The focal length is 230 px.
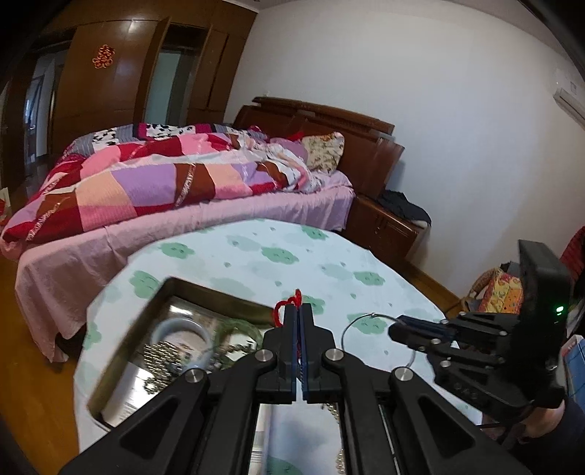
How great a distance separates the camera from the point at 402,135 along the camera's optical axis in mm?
1494

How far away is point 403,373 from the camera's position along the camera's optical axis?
0.064 metres

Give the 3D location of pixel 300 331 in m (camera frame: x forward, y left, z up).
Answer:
(0.101, -0.003, -0.037)

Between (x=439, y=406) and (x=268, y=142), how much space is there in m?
2.102

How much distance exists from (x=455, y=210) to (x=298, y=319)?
1.805 metres

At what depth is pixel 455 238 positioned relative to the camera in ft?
4.715

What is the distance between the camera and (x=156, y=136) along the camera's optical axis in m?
1.401

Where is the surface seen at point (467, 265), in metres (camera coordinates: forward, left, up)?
(1.404, -1.375, -0.107)

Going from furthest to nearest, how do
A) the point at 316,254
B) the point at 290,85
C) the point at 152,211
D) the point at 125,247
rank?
the point at 290,85, the point at 152,211, the point at 125,247, the point at 316,254

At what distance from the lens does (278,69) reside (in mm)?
2086

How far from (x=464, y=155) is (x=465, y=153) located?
0.067ft

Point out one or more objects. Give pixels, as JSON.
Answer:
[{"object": "wire bangle", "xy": [369, 329]}]

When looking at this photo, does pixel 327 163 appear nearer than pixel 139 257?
No

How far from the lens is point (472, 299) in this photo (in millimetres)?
850

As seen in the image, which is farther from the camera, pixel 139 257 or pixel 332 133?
pixel 332 133

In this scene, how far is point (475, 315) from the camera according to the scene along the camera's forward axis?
160mm

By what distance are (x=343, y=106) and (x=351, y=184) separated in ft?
2.759

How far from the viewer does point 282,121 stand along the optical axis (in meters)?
2.009
